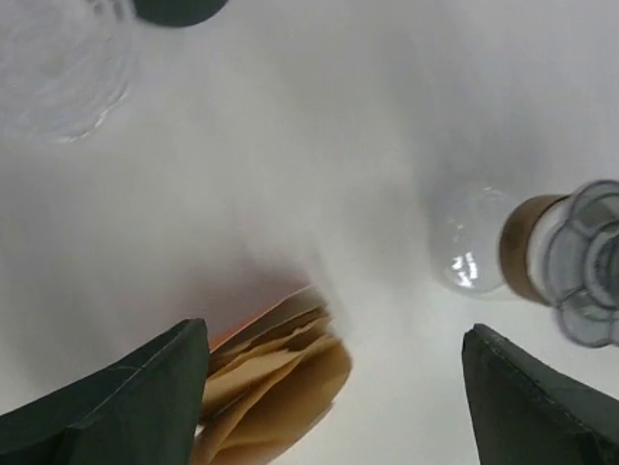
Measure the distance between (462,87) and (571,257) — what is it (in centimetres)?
17.9

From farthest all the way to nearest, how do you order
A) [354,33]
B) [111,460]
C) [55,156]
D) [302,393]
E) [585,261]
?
[354,33], [55,156], [302,393], [585,261], [111,460]

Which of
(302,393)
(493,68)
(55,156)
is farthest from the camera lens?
(493,68)

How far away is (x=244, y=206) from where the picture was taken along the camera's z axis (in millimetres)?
381

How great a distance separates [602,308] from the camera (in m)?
0.276

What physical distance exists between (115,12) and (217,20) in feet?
0.205

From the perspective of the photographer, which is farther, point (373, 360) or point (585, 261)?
point (373, 360)

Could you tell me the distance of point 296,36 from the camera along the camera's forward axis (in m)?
0.383

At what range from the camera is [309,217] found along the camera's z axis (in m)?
0.393

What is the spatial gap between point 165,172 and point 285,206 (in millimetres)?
83

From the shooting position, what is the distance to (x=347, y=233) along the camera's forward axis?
1.313ft

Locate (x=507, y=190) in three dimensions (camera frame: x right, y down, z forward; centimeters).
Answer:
(15.5, -3.2, 42.9)

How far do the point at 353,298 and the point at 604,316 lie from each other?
0.572 ft

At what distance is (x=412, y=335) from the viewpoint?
1.370 feet

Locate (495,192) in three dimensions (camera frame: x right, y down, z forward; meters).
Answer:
(0.144, -0.031, 0.427)

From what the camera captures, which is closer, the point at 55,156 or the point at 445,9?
the point at 55,156

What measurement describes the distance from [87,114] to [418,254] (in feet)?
0.807

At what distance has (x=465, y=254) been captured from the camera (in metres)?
0.424

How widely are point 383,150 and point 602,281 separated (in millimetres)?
184

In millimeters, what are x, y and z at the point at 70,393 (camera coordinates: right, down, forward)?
(-41, 28, 94)

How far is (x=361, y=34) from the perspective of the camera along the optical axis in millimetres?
394

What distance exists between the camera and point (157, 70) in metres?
0.363

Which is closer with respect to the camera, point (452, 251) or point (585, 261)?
point (585, 261)
